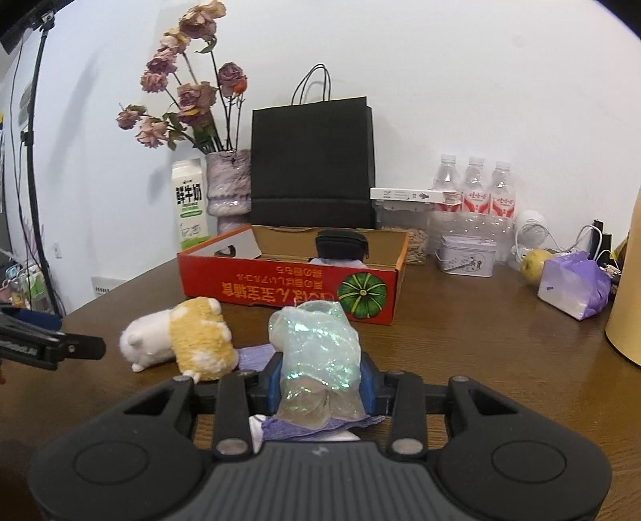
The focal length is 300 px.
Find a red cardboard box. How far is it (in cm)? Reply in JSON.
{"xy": [250, 265], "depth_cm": 37.8}
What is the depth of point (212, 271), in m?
0.405
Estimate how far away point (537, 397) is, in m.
0.209
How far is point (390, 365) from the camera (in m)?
0.281
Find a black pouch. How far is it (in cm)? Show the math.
Position in the image: (341, 245)
Edges: (315, 242), (368, 246)
Apparent span = √((368 − 315)² + (246 − 242)²) = 53 px
Actual span ≈ 7.3 cm
Depth = focal length × actual span ÷ apparent span = 300 × 7.3 ÷ 53 = 41.3 cm
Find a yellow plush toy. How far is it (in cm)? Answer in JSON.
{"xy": [199, 332], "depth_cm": 24.7}
